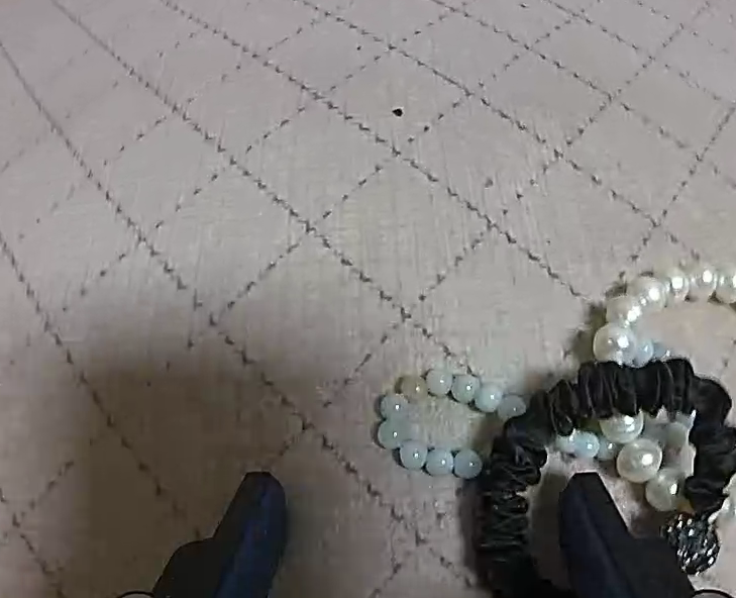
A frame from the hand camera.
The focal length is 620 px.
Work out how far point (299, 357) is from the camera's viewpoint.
5 inches
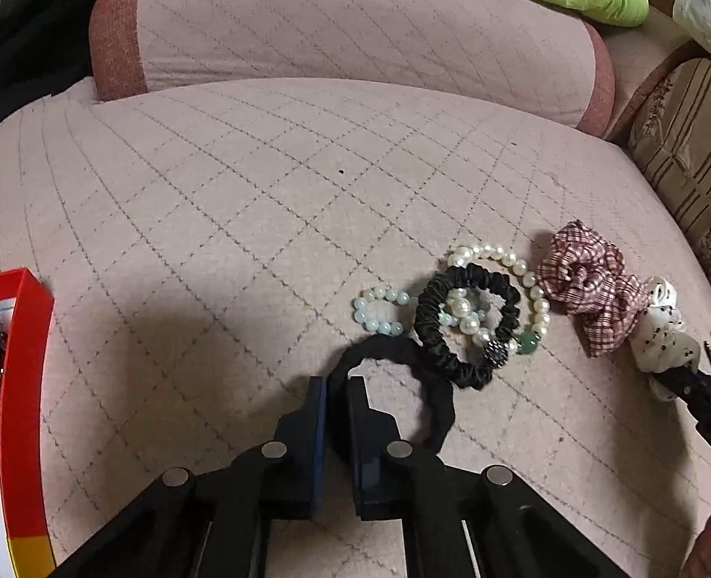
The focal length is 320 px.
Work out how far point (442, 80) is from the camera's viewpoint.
13 inches
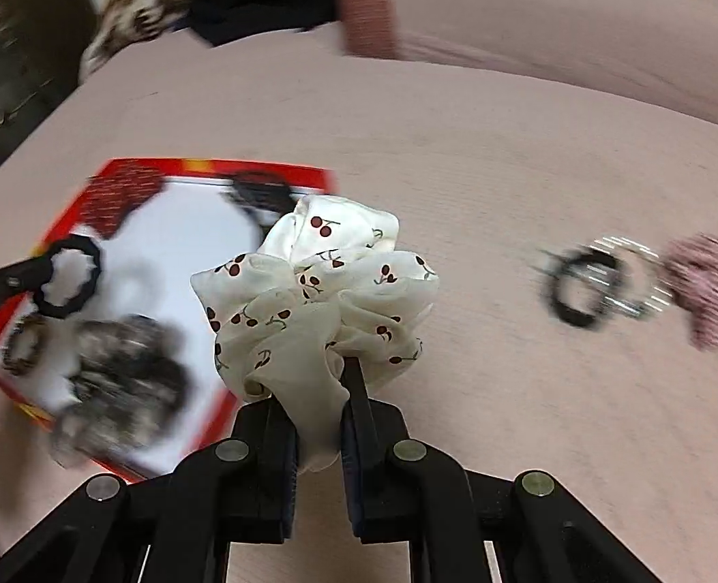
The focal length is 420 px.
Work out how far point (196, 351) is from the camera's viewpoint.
10 inches
